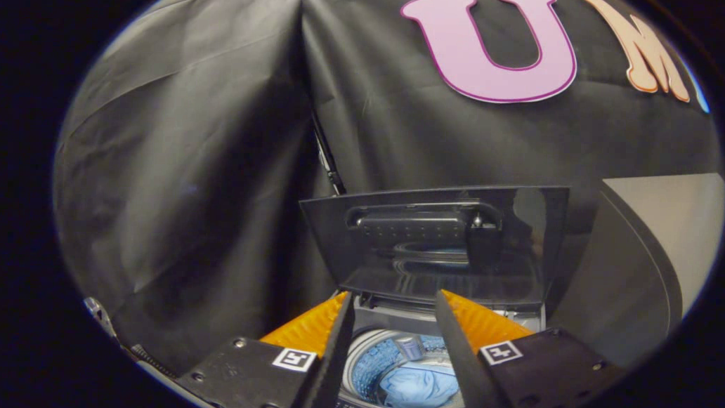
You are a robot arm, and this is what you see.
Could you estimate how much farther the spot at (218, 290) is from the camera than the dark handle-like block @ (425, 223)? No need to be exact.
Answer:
about 7 cm
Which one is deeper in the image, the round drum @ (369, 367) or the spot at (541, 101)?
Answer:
the round drum @ (369, 367)
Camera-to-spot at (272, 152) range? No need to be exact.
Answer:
about 38 cm
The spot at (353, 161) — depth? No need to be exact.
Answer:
about 45 cm
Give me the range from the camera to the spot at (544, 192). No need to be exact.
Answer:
about 17 cm
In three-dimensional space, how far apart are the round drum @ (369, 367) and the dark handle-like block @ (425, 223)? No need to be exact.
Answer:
about 33 cm
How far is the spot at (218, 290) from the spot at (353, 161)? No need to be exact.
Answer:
about 38 cm
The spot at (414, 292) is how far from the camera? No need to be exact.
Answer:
about 31 cm
